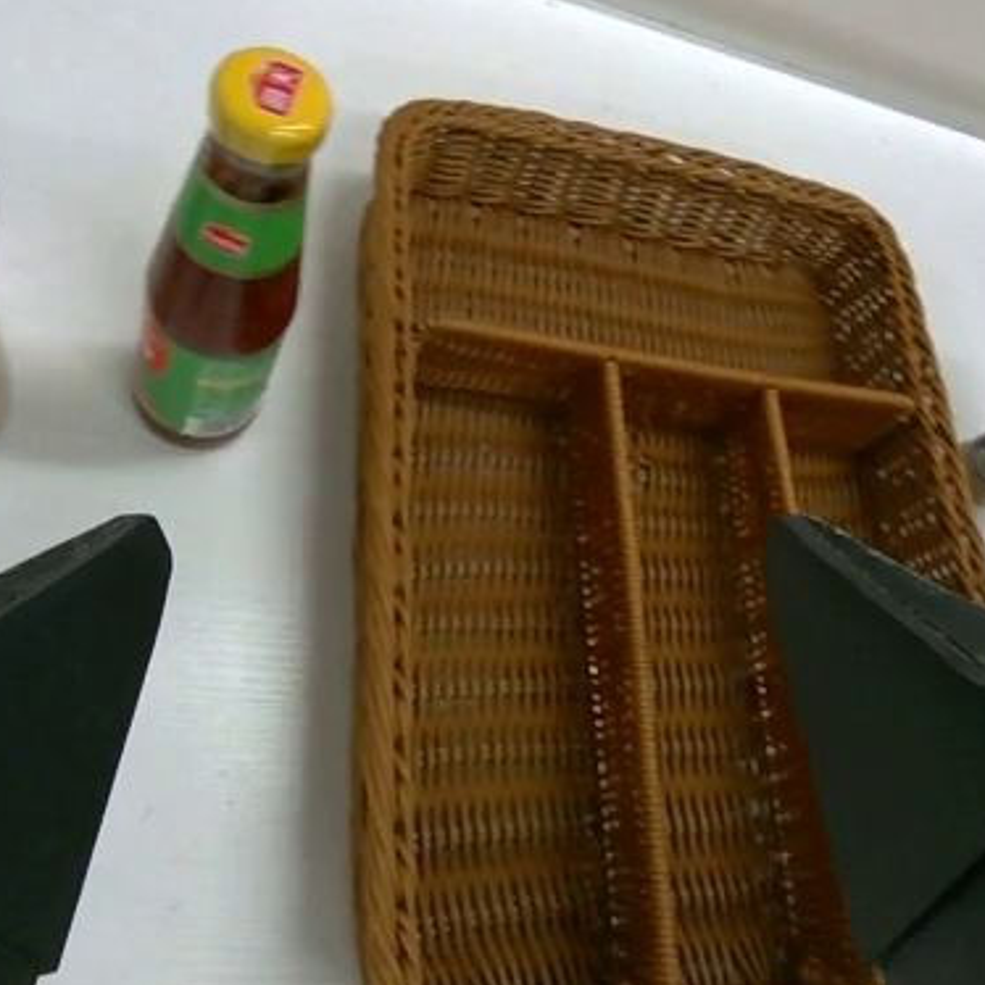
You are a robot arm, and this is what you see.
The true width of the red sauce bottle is 4 centimeters.
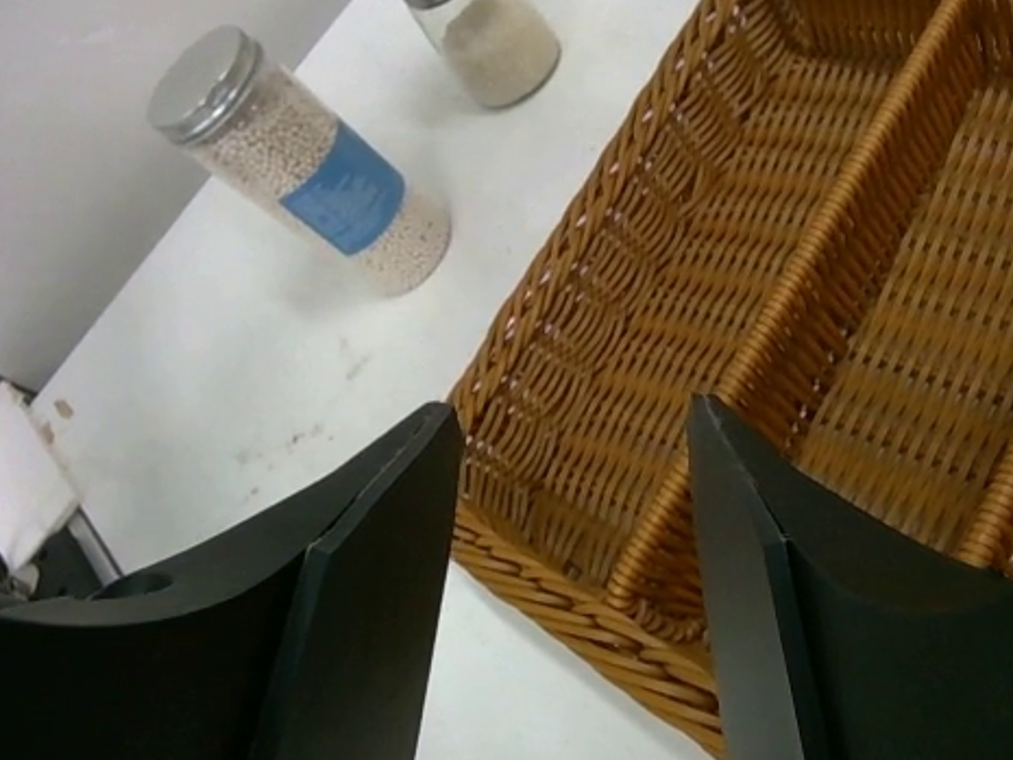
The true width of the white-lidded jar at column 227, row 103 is 5 centimeters.
